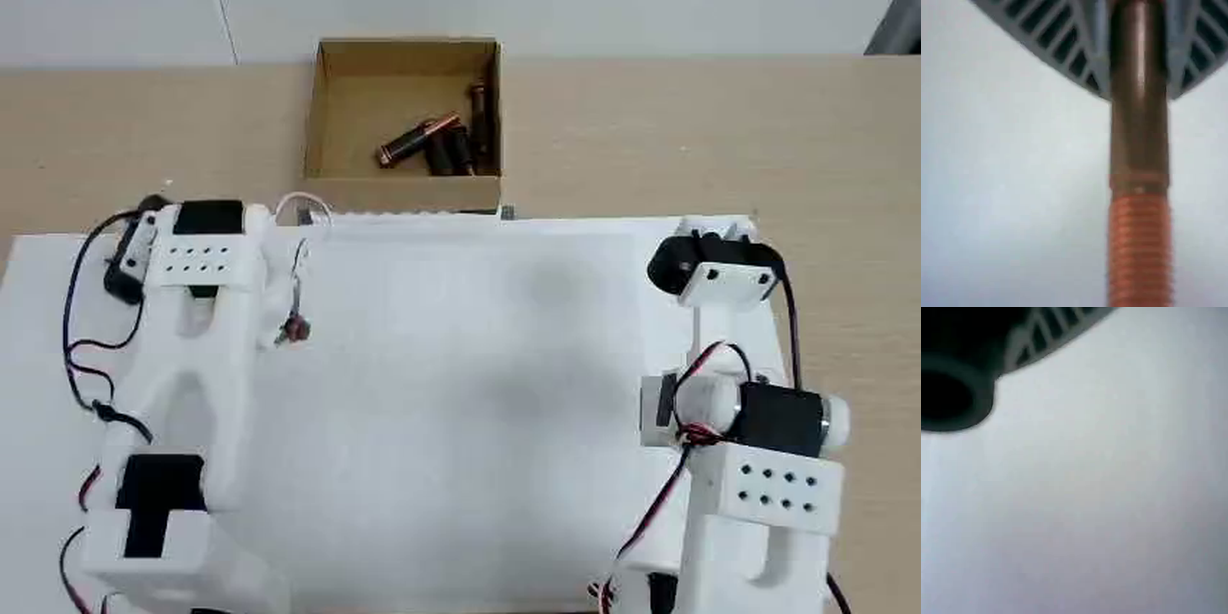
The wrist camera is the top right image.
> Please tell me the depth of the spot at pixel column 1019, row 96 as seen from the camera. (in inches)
approx. 6.6in
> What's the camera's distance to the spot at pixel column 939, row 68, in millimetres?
approx. 156mm
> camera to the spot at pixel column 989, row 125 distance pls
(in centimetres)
approx. 17.3cm
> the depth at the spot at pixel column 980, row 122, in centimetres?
approx. 17.1cm
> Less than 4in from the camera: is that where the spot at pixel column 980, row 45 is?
no
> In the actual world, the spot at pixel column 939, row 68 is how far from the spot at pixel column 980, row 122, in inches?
approx. 1.4in
